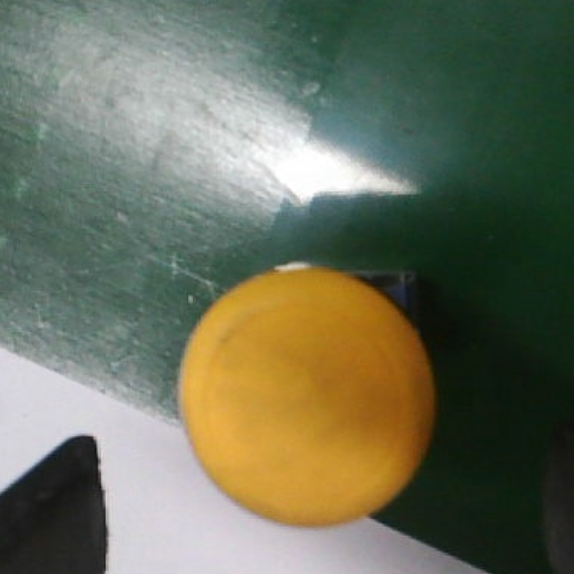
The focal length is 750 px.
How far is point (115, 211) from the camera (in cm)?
18.6
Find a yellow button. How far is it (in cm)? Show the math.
Location: (306, 386)
Edges: (306, 268), (306, 524)
Apparent span = 524 - 268 = 256 px
Physical span: about 4.1 cm
Distance from the camera = focal length * physical span / apparent span = 750 * 4.1 / 256 = 12.0 cm
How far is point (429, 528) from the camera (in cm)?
18.5
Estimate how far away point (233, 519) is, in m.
0.26
